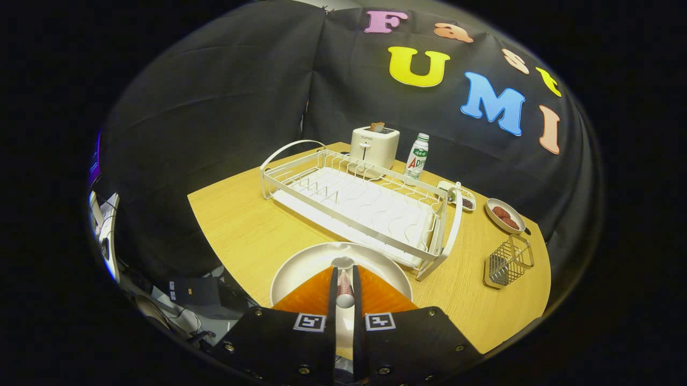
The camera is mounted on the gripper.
Which is nearer to us in this shot, the plate at pixel (300, 265) or the empty dish rack at pixel (364, 204)?

the plate

What's the spatial distance between the empty dish rack at pixel (364, 204) and the plate at pixel (300, 265)?

approx. 231 mm

Looking at this photo, would you say pixel (374, 255) is nearer to the camera than pixel (451, 222)?

yes

Depth to pixel (326, 246), please.

approx. 256 mm

Check whether the distance from the camera to pixel (219, 231) exceeds 640 mm.

no

I'd like the distance from the camera to pixel (423, 78).

approx. 581 mm

For the log: distance between pixel (374, 255) and pixel (451, 222)?

approx. 268 mm

